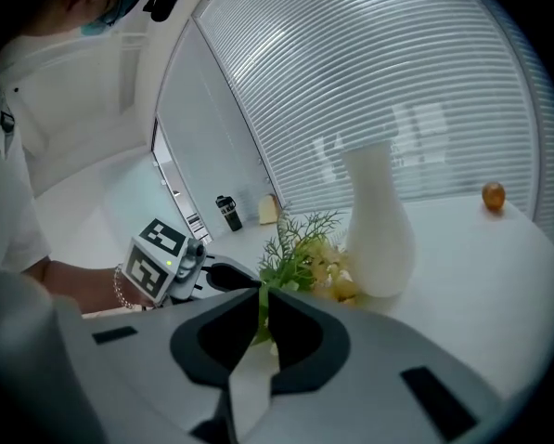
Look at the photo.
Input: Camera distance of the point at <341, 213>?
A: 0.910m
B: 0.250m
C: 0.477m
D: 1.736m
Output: C
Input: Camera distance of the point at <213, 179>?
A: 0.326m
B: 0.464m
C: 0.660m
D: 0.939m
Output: D
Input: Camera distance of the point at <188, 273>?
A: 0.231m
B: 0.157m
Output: B
